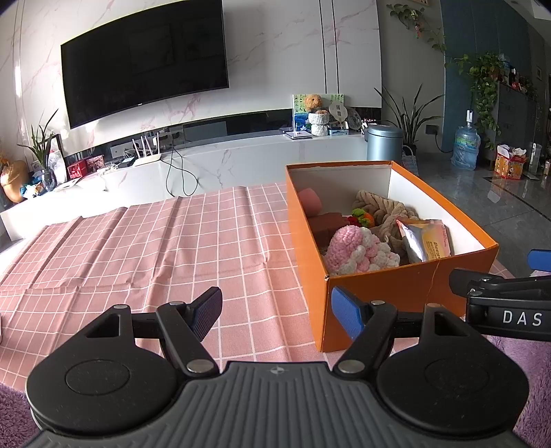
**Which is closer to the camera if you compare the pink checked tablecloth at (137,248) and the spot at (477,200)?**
The pink checked tablecloth at (137,248).

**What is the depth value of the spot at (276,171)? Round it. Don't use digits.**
One hundred sixty-three centimetres.

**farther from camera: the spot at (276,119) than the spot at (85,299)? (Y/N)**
Y.

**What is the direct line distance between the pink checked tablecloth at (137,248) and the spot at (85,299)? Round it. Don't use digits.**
Fifteen centimetres.

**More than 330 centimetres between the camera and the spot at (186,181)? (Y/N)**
N.

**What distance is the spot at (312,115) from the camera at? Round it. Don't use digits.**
One hundred sixty-one centimetres.

